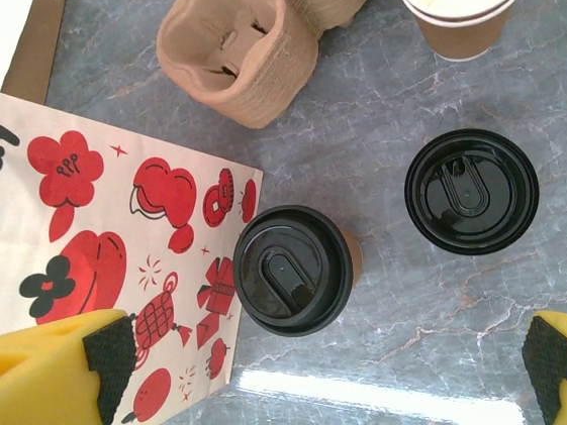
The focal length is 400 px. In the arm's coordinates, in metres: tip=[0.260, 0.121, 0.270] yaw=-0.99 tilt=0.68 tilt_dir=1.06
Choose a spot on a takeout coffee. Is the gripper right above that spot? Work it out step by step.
Takeout coffee: pixel (294, 270)
Going straight down, the gripper lands at: (434, 260)
Error right in the image ≈ -0.081 m
Error up in the image ≈ -0.001 m
Image right, in the arm's axes = (cos(yaw), sin(yaw)) = (cos(-0.99), sin(-0.99)) = (0.549, -0.836)
Image up, in the arm's axes = (-sin(yaw), cos(yaw)) = (0.836, 0.549)
Move = error right * image right + error up * image up = -0.081 * (0.549, -0.836) + (-0.001) * (0.836, 0.549) = (-0.045, 0.067) m
Goal = tip + move = (0.260, 0.121) + (-0.045, 0.067) = (0.215, 0.188) m
Distance to move = sqrt((-0.045)^2 + 0.067^2) = 0.081 m
Lined up (within 0.02 m)? 0.081 >= 0.02, so no
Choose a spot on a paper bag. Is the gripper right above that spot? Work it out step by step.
Paper bag: pixel (122, 224)
Going straight down, the gripper lands at: (434, 260)
Error right in the image ≈ -0.168 m
Error up in the image ≈ 0.028 m
Image right, in the arm's axes = (cos(yaw), sin(yaw)) = (cos(-0.99), sin(-0.99)) = (0.549, -0.836)
Image up, in the arm's axes = (-sin(yaw), cos(yaw)) = (0.836, 0.549)
Move = error right * image right + error up * image up = -0.168 * (0.549, -0.836) + 0.028 * (0.836, 0.549) = (-0.069, 0.156) m
Goal = tip + move = (0.260, 0.121) + (-0.069, 0.156) = (0.191, 0.277) m
Distance to move = sqrt((-0.069)^2 + 0.156^2) = 0.171 m
Lined up (within 0.02 m)? 0.171 >= 0.02, so no
